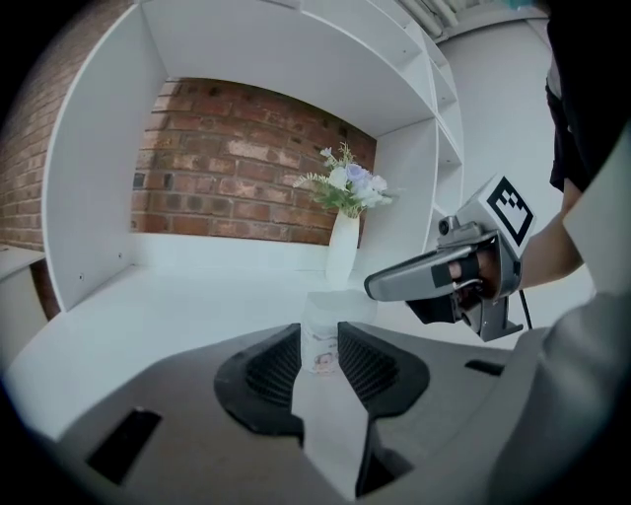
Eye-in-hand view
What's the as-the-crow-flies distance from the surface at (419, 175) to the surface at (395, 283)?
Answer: Straight line: 37.4 centimeters.
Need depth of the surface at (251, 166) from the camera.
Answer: 38.6 centimeters or so.
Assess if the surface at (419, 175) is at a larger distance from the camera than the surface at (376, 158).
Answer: No.
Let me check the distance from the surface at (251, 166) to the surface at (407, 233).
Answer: ~48.5 centimeters
